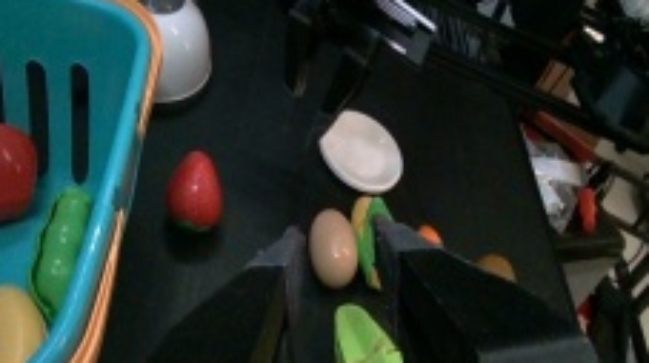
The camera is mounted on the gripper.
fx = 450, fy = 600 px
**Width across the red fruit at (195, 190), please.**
4 centimetres.

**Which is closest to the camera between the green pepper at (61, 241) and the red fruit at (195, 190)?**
The green pepper.

